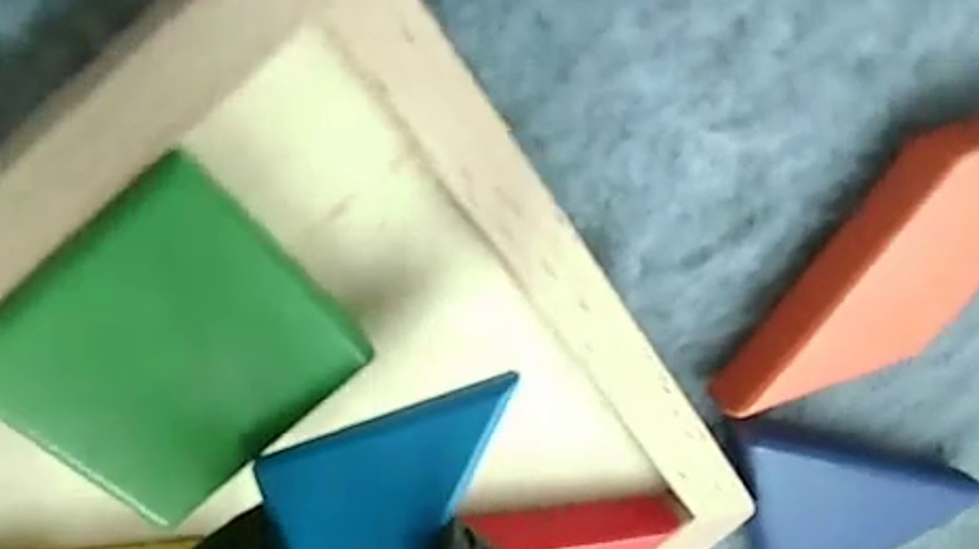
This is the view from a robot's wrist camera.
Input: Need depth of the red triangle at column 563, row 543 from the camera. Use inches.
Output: 5.6 inches
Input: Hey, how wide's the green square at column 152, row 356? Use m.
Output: 0.033 meters
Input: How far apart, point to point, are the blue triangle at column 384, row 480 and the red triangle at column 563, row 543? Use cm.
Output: 4.4 centimeters
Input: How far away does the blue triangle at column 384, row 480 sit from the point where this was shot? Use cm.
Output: 11.0 centimeters
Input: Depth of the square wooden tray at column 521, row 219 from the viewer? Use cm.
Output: 11.2 centimeters
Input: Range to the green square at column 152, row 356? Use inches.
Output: 4.0 inches
